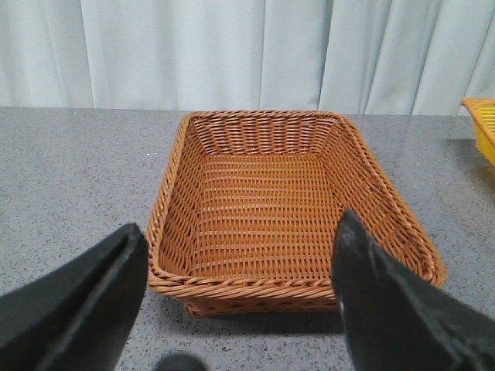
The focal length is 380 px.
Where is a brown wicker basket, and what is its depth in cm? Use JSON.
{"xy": [294, 281], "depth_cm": 28.1}
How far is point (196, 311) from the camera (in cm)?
32.0
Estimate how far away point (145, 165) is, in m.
0.550
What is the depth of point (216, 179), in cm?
50.7
